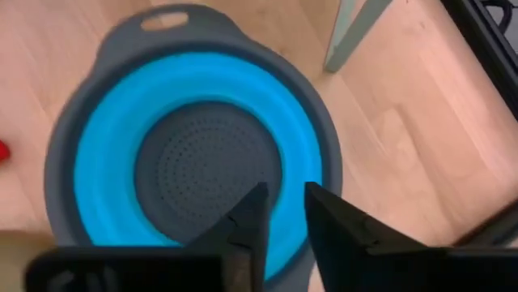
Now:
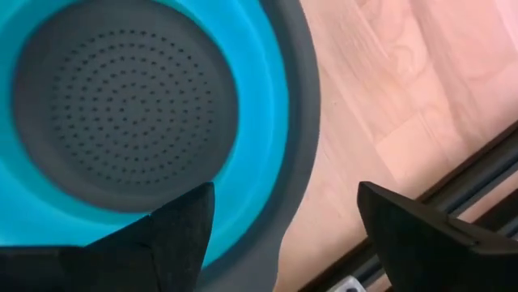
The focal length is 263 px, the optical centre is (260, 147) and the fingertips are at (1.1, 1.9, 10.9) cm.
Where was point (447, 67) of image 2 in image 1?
[433, 168]
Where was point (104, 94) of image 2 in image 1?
[190, 161]
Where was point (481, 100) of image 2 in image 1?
[462, 195]
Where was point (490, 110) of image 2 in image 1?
[470, 205]
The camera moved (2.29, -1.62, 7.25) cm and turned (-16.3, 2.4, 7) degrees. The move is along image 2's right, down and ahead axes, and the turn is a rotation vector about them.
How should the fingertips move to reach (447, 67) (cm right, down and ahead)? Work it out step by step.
Match in image 1: (433, 168)
Lens distortion: small
Corrected for the turn = (433, 168) rotated by (16.3, -2.4, -7) degrees = (419, 72)
Shift in x = 419 − 447 = -28 px
Pixels from centre = 419 − 260 = 159 px
Depth = (focal length × move right − pixels from centre × move ahead) ÷ shift = (263 × 2.29 − 159 × 7.25) ÷ (-28) = (602.27 − 1152.75) ÷ (-28) = -550.48 ÷ (-28) = 19.7 cm
Right of the camera ≈ 14.3 cm
Down from the camera ≈ -6.0 cm
From the fingertips = (right, down, depth) − fingertips = (14.3, -6.0, 19.7) − (1.1, 1.9, 10.9) = (13.2, -7.9, 8.8) cm
Between the fingers? no
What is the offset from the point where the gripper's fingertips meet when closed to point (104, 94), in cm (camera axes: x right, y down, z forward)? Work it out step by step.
Match in image 1: (190, 161)
Lens distortion: small
Corrected for the turn = (190, 161) rotated by (16.3, -2.4, -7) degrees = (174, 95)
Shift in x = 174 − 104 = 70 px
Pixels from centre = 174 − 260 = -86 px
Depth = (focal length × move right − pixels from centre × move ahead) ÷ shift = (263 × 2.29 − (-86) × 7.25) ÷ 70 = (602.27 − (-623.5)) ÷ 70 = 1225.77 ÷ 70 = 17.5 cm
Right of the camera = (x − centre x) × depth ÷ focal length = (104 − 260) × 17.5 ÷ 263 = -10.4 cm
Down from the camera = (y − centre y) × depth ÷ focal length = (94 − 147) × 17.5 ÷ 263 = -3.5 cm
From the fingertips = (right, down, depth) − fingertips = (-10.4, -3.5, 17.5) − (1.1, 1.9, 10.9) = (-11.5, -5.4, 6.6) cm
Between the fingers? no
